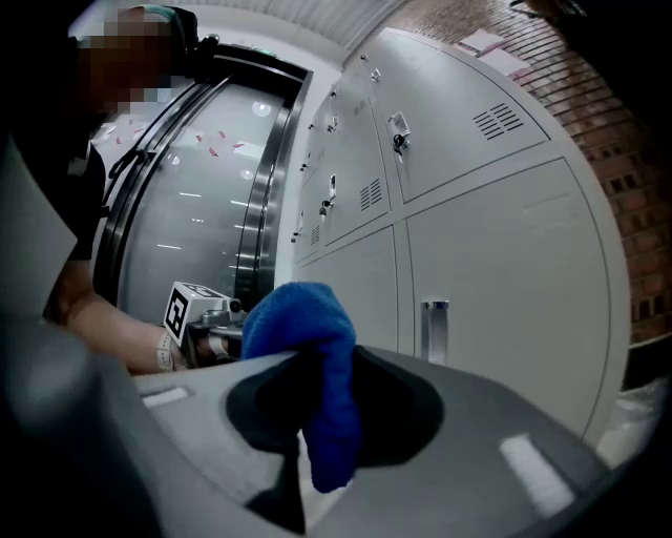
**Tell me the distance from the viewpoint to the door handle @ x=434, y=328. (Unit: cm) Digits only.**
20

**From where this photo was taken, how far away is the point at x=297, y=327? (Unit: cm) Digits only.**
8

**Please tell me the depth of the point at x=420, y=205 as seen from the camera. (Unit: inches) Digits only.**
10

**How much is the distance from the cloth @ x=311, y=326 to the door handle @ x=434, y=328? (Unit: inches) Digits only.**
8

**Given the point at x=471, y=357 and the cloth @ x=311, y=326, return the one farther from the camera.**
point at x=471, y=357

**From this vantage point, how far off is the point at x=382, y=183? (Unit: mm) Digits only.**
324

